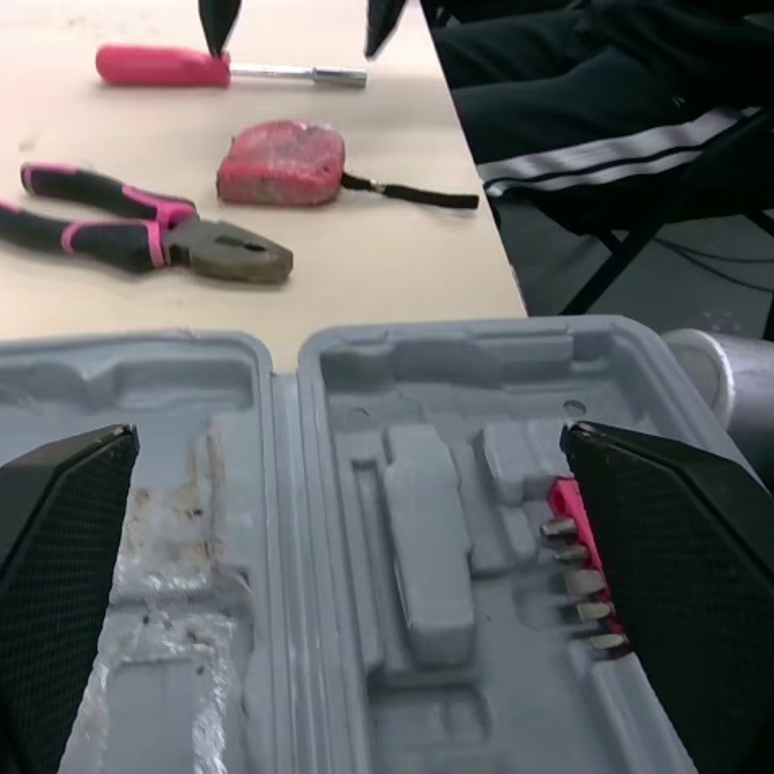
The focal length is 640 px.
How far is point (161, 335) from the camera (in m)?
0.21
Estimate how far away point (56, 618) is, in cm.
6.9
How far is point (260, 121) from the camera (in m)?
0.36
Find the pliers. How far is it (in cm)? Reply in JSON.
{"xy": [161, 231], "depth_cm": 27.5}
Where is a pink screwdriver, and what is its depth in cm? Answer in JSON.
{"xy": [129, 65], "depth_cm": 40.0}
